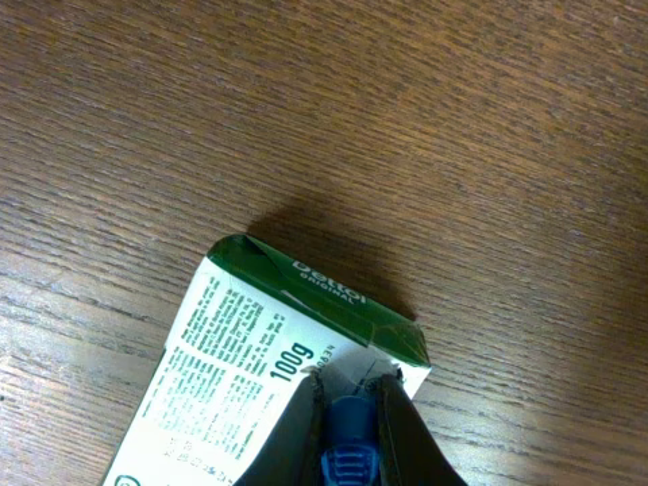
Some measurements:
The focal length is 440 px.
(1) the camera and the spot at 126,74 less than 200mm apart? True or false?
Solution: true
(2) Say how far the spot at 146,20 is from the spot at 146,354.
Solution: about 88mm
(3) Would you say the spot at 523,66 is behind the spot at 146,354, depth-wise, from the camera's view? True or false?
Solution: false
